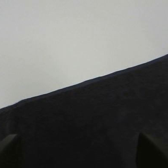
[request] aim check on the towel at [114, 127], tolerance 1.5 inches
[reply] no
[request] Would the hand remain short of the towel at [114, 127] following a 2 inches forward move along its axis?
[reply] yes
